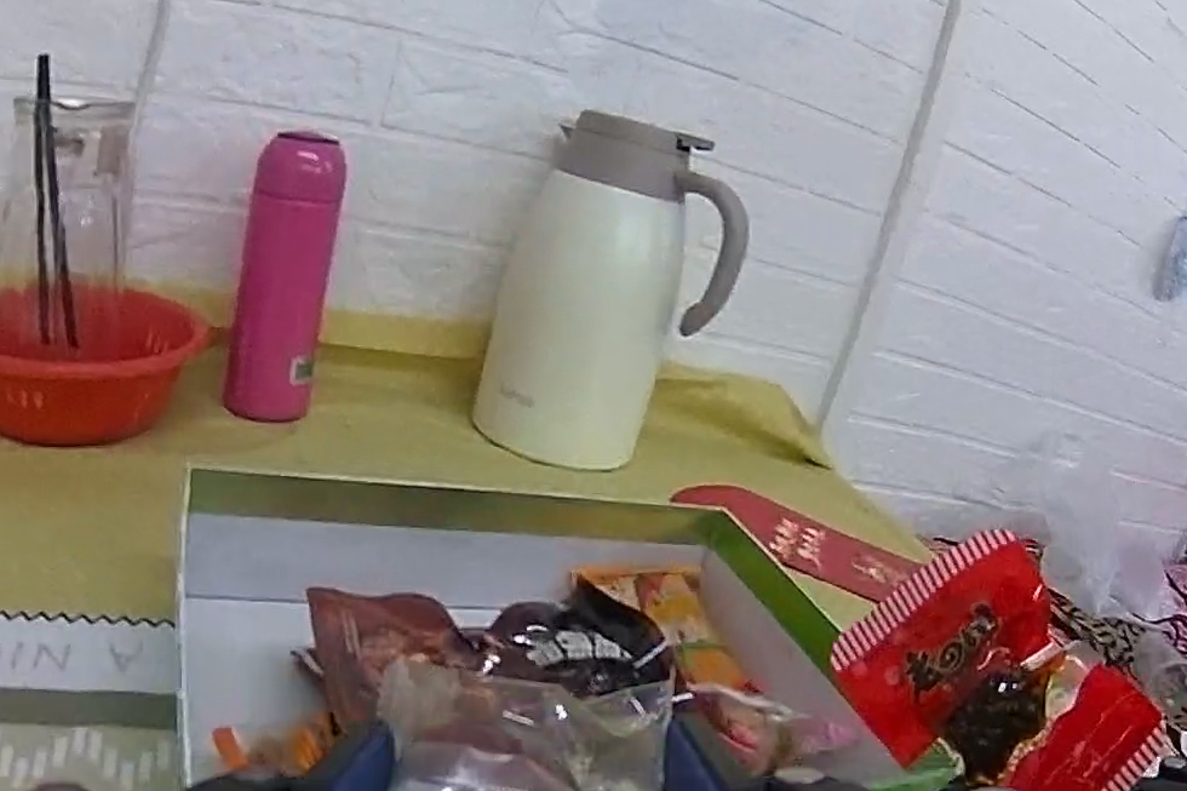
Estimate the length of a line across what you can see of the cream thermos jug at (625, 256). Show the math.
Real size ≈ 26.6 cm
Opposite edges: (537, 460), (680, 133)
Apparent size = √((680 - 537)² + (460 - 133)²) = 357 px
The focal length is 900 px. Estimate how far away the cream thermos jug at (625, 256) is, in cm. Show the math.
Depth = focal length × real size / apparent size = 900 × 26.6 / 357 = 67.1 cm
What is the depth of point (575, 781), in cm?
14.5
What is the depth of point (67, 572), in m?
0.396
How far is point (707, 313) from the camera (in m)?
0.633
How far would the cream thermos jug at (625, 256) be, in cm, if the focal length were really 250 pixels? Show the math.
Depth = focal length × real size / apparent size = 250 × 26.6 / 357 = 18.6 cm
